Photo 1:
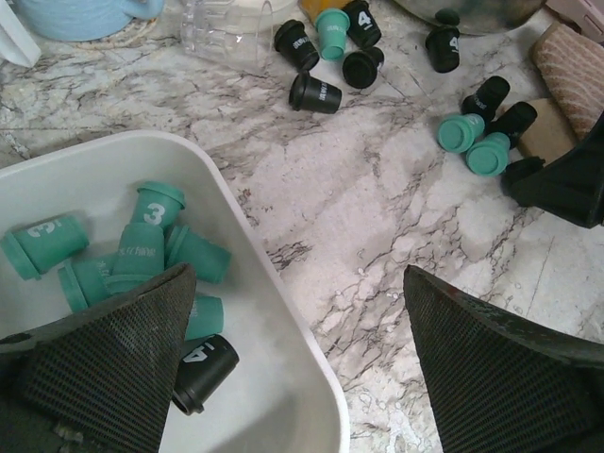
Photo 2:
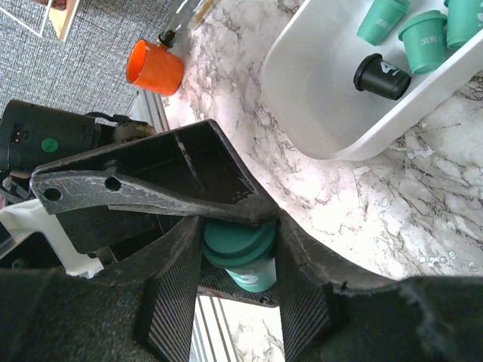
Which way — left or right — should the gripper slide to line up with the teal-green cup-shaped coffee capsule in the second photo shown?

Right

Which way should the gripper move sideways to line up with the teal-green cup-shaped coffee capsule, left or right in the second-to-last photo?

Left

